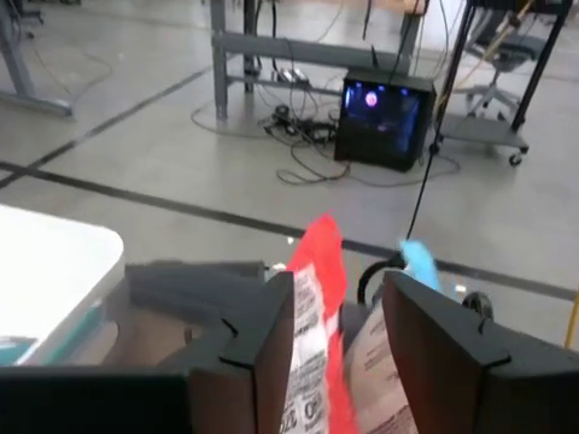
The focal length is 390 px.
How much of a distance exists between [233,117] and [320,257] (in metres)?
2.728

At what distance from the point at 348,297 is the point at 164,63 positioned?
3135 millimetres

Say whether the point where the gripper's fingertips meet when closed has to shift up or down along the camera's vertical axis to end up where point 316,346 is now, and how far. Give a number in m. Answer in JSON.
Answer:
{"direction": "down", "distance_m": 0.026}

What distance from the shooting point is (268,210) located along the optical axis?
1886mm

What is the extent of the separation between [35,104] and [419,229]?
8.646 feet

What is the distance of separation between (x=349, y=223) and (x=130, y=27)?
167.72 inches

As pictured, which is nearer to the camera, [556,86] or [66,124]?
[66,124]

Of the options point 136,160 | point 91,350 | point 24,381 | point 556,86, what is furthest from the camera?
point 556,86

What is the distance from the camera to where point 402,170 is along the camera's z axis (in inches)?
89.63

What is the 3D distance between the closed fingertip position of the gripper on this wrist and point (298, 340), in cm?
4.0

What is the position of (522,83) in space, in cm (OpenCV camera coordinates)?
(202.8, -115.8, 331.5)

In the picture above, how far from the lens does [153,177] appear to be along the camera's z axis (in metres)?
2.074

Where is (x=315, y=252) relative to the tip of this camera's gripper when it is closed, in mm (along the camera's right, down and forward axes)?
(-3, -5, 49)

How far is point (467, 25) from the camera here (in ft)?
7.487

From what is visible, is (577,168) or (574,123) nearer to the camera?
(577,168)

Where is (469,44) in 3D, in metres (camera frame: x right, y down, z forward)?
(1.361, -1.306, 2.895)

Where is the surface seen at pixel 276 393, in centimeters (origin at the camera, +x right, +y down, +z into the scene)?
(-0.3, 3.5, 7.7)

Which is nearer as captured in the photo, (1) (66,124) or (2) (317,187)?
(2) (317,187)

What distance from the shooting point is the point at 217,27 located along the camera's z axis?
8.038 feet

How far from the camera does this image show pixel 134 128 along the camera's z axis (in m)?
2.544

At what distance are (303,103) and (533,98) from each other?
2.203 m

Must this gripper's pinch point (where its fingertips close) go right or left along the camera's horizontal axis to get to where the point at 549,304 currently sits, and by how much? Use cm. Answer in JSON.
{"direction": "right", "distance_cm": 100.4}

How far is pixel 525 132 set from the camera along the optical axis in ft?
9.388

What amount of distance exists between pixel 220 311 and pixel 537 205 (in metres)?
2.286

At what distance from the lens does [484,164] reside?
240.1cm

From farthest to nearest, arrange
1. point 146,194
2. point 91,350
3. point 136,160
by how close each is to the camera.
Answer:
point 136,160 → point 146,194 → point 91,350

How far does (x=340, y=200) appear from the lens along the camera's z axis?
6.520ft
